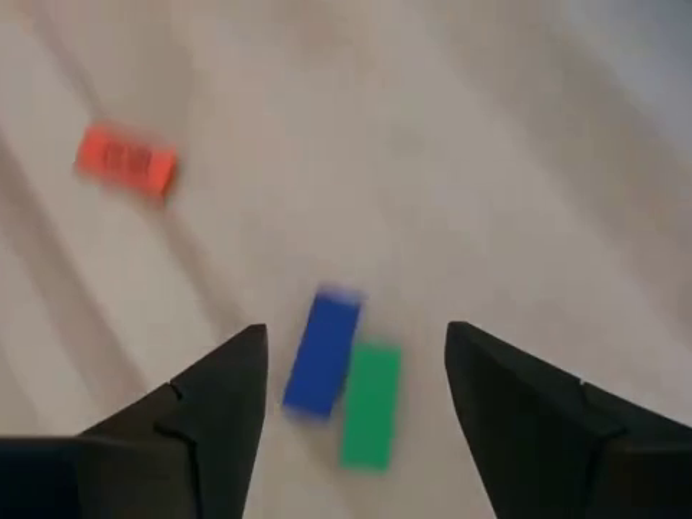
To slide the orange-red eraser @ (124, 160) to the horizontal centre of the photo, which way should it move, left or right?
right
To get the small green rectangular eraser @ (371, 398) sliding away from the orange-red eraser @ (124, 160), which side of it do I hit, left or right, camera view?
left
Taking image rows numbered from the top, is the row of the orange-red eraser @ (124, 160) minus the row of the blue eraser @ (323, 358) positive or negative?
negative
